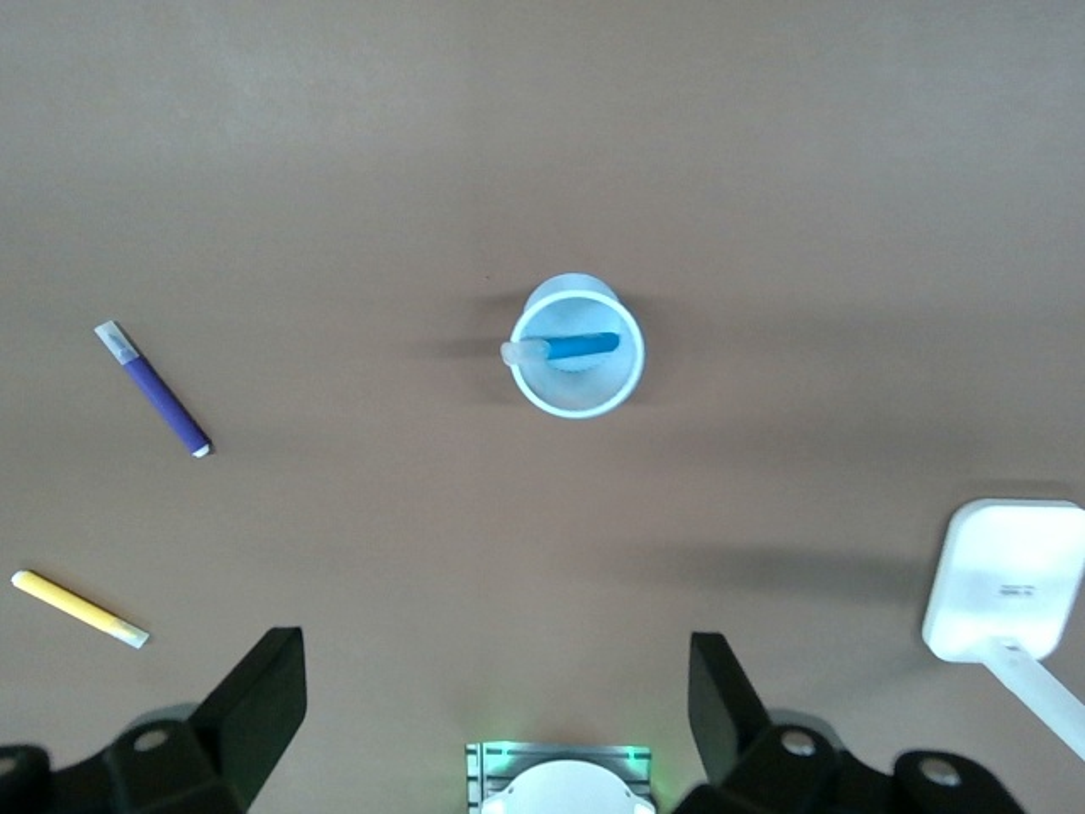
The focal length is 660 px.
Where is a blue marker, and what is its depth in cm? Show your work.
Pixel: (111, 334)
Opposite edges: (103, 324), (206, 454)
Size in pixels = sqrt((206 - 103)^2 + (454 - 324)^2) = 166 px
Physical size: about 13.4 cm
Distance = focal length * physical size / size in pixels = 660 * 13.4 / 166 = 53.3 cm
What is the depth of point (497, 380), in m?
0.553
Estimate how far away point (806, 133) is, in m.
0.482
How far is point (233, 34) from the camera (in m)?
0.467
